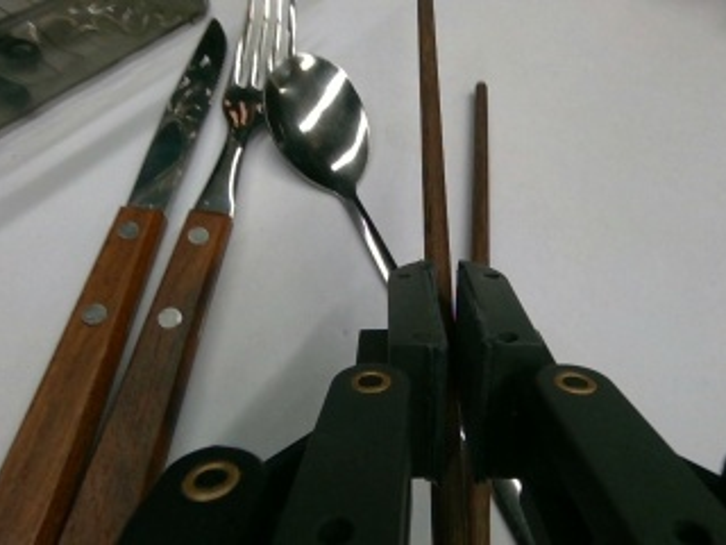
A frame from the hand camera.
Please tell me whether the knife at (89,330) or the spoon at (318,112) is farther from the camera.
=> the spoon
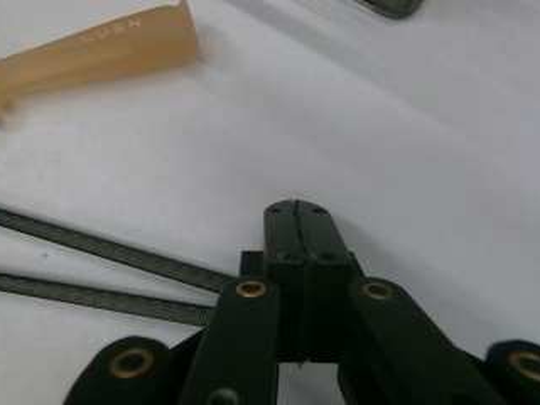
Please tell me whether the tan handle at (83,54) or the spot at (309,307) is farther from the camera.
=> the tan handle at (83,54)
